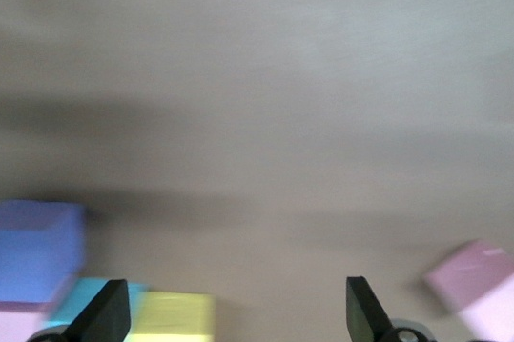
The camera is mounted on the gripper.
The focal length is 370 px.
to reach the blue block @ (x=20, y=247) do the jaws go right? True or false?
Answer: False
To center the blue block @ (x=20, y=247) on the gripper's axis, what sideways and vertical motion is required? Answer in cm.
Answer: Left 16.5 cm, down 2.4 cm
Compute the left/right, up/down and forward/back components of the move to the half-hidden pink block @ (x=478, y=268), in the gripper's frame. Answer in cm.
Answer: Right 21.0 cm, down 7.1 cm, forward 16.4 cm
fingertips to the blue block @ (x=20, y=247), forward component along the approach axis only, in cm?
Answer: Roughly 10.1 cm
